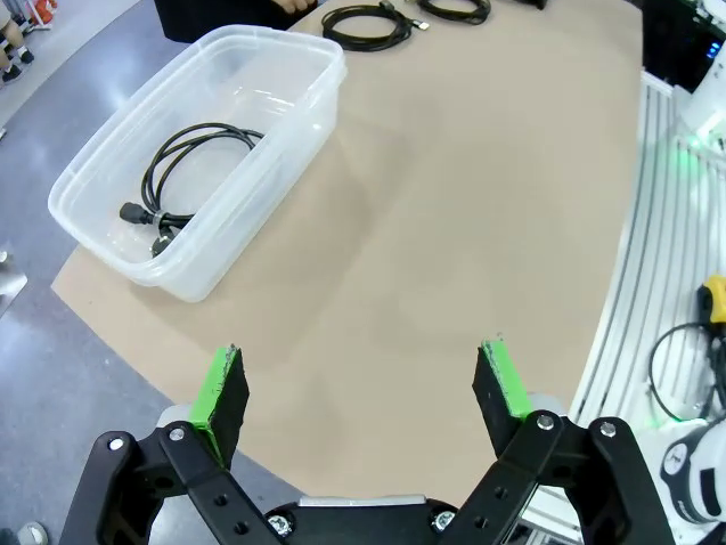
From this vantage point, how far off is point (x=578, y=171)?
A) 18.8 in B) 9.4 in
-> A
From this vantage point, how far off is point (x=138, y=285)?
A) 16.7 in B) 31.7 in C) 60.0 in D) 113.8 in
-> A
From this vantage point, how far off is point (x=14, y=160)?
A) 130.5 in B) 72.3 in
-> B
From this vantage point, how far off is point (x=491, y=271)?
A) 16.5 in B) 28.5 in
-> A
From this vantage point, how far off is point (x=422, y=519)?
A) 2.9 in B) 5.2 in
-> A
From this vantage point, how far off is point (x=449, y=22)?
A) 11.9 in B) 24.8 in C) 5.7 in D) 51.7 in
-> B
